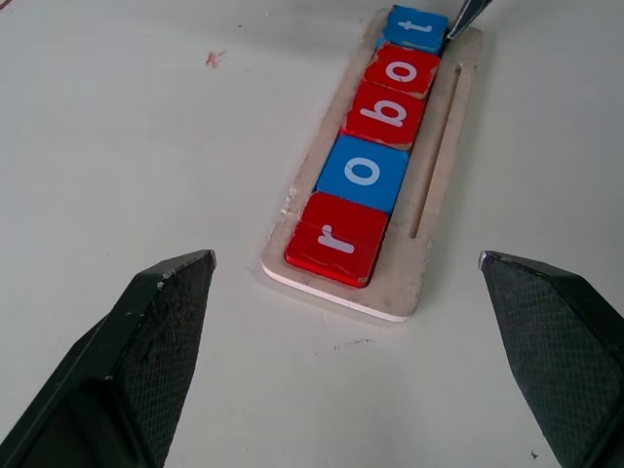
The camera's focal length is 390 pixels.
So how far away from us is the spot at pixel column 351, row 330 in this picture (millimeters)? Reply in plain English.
The spot at pixel column 351, row 330 sits 138 millimeters from the camera.

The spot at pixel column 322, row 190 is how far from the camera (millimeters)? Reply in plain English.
In camera coordinates, the spot at pixel column 322, row 190 has a depth of 149 millimeters.

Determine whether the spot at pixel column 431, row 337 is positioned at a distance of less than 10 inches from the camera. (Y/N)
Y

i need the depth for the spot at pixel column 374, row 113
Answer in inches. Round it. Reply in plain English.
The distance between the lens and the spot at pixel column 374, row 113 is 7 inches.

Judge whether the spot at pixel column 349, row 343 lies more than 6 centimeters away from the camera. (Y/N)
Y

